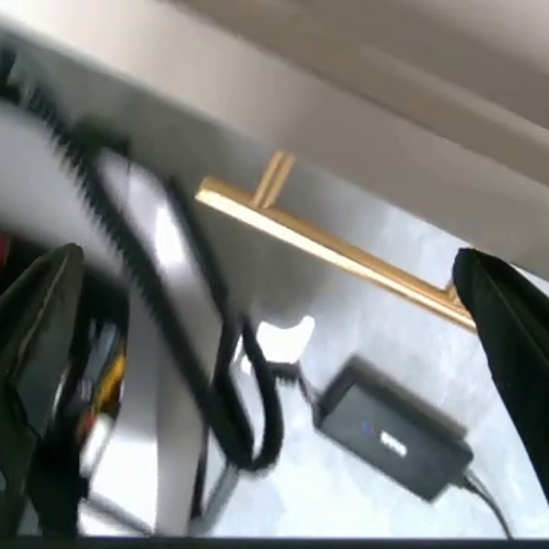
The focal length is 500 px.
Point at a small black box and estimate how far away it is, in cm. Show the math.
Position in the image: (375, 418)
Endpoints: (328, 388), (459, 475)
Size in the image = sqrt((459 - 328)^2 + (475 - 388)^2) = 157 px
True size ≈ 22.5 cm
Distance = focal length * true size / size in the image = 500 * 22.5 / 157 = 71.7 cm
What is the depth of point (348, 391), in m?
0.69
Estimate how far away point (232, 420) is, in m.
0.49
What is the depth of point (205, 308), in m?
0.44
